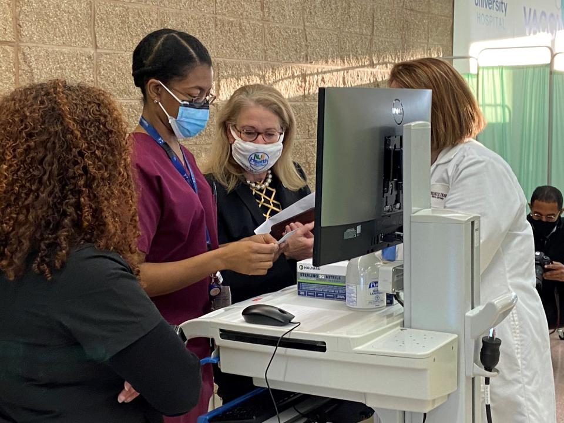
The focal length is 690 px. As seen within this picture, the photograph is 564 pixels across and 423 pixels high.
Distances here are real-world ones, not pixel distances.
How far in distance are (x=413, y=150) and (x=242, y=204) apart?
0.78m

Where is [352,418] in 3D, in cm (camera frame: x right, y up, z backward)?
(16, -48, -160)

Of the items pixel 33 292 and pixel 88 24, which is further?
pixel 88 24

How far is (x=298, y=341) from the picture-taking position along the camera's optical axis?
4.43 feet

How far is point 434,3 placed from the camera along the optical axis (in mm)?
5090

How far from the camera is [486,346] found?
1412mm

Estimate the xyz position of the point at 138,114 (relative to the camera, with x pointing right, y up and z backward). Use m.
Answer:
(-0.62, 0.42, -3.00)

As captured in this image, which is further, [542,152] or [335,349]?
[542,152]

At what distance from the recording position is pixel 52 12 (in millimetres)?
2604

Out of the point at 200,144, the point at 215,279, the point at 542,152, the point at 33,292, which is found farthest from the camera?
the point at 542,152

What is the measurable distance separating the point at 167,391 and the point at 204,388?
1.85 feet

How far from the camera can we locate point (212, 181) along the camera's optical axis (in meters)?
2.12

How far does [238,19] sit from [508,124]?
260 cm

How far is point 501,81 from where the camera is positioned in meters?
5.10

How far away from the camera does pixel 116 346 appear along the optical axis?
3.67ft

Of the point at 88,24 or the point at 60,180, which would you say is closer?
the point at 60,180

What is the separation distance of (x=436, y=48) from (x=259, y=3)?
2.01 m

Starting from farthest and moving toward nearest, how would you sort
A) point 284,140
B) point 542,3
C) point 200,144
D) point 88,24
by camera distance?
1. point 542,3
2. point 200,144
3. point 88,24
4. point 284,140

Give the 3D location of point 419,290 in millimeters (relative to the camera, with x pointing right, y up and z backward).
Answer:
(285, -164, -1434)

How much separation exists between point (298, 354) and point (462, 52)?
454 centimetres

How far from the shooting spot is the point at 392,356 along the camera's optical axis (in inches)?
49.4

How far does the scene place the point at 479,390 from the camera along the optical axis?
1484 mm

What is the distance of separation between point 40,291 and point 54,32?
1.76 meters
